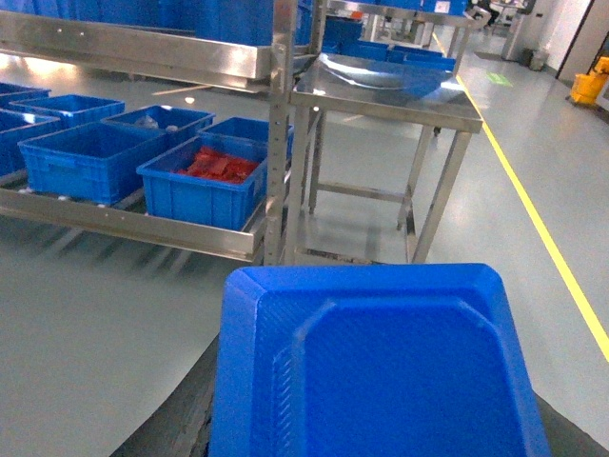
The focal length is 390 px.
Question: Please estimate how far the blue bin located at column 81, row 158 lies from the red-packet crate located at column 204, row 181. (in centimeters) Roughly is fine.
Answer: 43 centimeters.

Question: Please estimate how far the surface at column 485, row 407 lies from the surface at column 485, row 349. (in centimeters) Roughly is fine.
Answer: 1 centimeter.

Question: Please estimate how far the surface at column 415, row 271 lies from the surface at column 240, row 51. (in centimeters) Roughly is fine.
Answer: 96 centimeters.

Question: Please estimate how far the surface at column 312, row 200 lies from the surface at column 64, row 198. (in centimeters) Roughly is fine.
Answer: 108 centimeters.

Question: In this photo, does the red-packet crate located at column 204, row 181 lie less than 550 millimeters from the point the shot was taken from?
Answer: No.

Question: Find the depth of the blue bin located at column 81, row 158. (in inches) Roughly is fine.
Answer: 48 inches.

